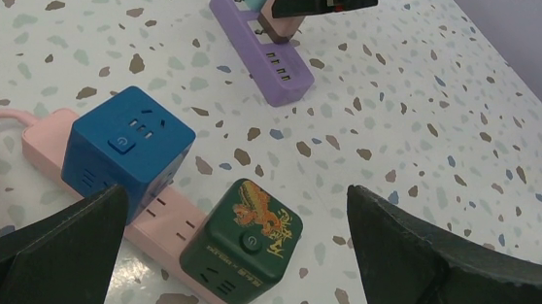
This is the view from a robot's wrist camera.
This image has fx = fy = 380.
Prompt: Sliding the dark green cube plug at (x=241, y=253) away from the blue cube plug at (x=128, y=142)? Push it left or right, as the camera sees it?
Response: right

Prompt: If the blue cube plug at (x=128, y=142) and the dark green cube plug at (x=241, y=253) were packed in a box in reverse order from how the photo shows them, which side would the dark green cube plug at (x=241, y=253) be on, right or left?
Response: left

Prompt: In the camera image, the purple power strip at (x=277, y=68) is absent from which side of the pink power strip at (x=167, y=224): right or left?
Response: left

Prompt: If the robot pushed the pink power strip at (x=167, y=224) sideways toward the purple power strip at (x=277, y=68), would it push to the left or right, as seen by the camera?
Response: right

